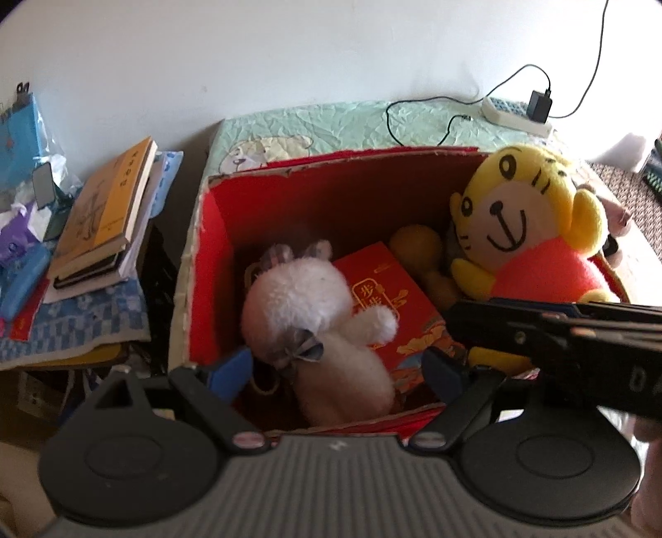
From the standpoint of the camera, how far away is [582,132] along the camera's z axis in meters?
0.697

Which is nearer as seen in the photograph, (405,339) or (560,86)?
(405,339)

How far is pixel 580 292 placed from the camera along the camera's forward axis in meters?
0.162

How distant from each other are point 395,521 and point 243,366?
0.102 metres

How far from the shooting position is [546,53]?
490mm

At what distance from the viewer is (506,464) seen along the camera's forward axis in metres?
0.047

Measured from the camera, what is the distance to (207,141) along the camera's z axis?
582mm

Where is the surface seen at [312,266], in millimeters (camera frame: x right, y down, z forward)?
(-19, -5, 196)

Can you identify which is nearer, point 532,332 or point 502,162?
point 532,332

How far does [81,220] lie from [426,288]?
19.89 inches

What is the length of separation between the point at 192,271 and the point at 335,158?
0.450ft

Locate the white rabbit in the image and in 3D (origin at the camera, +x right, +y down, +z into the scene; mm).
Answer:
(315, 306), at (-16, 19, 181)

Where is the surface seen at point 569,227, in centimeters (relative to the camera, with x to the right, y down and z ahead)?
(16.1, -3.4, 17.3)

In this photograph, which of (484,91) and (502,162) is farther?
(484,91)

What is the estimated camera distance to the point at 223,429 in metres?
0.061

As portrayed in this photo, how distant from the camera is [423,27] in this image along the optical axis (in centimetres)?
45.8

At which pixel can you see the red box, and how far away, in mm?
(207, 265), 192 mm

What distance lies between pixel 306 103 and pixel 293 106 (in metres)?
0.030

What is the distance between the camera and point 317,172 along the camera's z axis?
0.233 m
